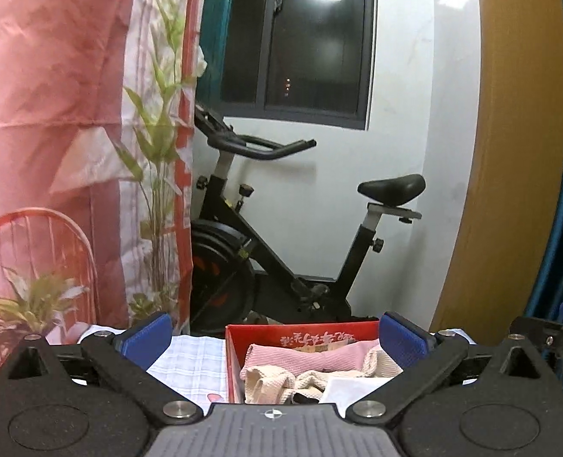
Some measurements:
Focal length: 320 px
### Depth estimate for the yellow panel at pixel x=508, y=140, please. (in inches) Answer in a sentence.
The range from the camera to the yellow panel at pixel x=508, y=140 is 27.1 inches.

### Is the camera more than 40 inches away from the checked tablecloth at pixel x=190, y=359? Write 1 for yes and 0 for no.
0

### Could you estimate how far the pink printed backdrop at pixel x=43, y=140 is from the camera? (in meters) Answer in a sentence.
The pink printed backdrop at pixel x=43, y=140 lies at roughly 0.439 meters from the camera.

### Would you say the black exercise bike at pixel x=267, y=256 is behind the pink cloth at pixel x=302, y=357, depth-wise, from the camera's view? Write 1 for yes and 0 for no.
1

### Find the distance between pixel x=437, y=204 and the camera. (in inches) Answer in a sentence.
From the viewpoint of this photo, pixel x=437, y=204 is 45.4 inches away.

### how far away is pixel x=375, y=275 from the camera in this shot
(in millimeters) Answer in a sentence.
The camera sees pixel x=375, y=275 at a depth of 1489 millimeters.

